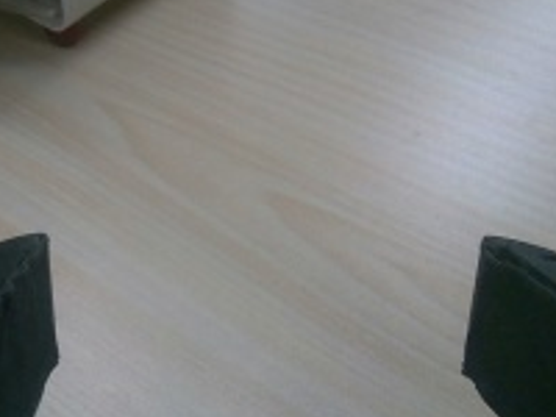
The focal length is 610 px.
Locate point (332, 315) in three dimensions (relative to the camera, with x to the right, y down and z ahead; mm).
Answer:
(16, 33, 188)

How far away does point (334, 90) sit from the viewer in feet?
0.876

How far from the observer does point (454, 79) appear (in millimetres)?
281

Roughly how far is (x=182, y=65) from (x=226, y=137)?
52mm

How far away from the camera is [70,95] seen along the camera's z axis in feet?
0.816

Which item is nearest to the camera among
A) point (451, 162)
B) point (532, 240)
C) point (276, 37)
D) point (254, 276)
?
point (254, 276)

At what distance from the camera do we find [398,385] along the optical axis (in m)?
0.175

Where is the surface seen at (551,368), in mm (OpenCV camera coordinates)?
(36, 22, 85)

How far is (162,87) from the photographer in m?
0.258

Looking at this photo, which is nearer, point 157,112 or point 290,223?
point 290,223

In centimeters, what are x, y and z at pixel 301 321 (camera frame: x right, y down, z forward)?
(0.7, 3.4, 18.5)

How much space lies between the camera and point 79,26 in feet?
0.906

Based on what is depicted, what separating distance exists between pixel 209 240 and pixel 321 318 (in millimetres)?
45

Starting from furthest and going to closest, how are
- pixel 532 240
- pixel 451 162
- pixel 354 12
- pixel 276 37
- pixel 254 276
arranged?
pixel 354 12 > pixel 276 37 > pixel 451 162 > pixel 532 240 > pixel 254 276

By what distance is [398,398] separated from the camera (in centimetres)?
17.2

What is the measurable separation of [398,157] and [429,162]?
0.012 metres

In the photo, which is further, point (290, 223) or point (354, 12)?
point (354, 12)

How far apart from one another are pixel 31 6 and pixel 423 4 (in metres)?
0.196

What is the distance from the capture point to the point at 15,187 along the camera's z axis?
210 millimetres

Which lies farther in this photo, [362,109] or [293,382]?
[362,109]

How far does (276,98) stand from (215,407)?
0.460 ft

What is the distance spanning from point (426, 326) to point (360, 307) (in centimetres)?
2.0

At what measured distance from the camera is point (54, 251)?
19.2 cm
